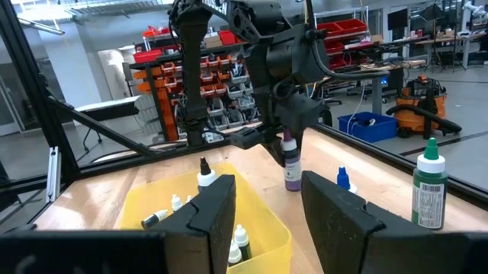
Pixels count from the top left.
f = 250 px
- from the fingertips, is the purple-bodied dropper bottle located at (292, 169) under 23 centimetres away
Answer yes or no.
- no
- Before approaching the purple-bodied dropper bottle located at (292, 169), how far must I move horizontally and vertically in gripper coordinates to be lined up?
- right 7.2 centimetres and down 14.9 centimetres
